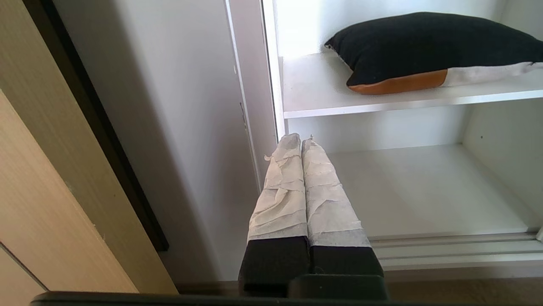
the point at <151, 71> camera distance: 0.379 m
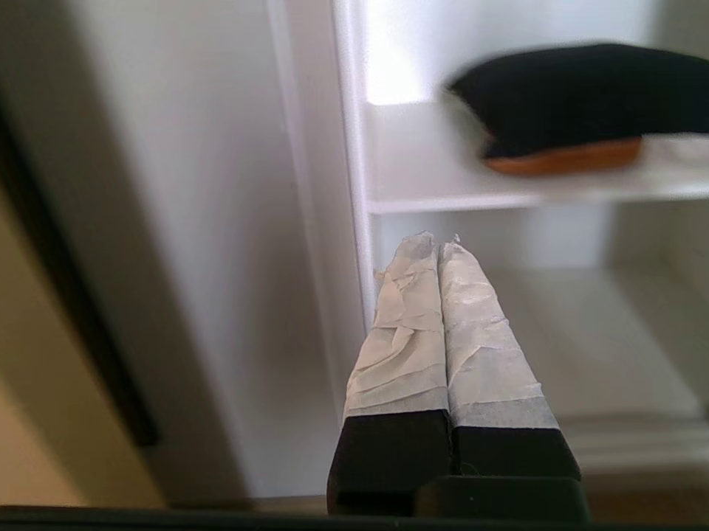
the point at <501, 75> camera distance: 0.727 m
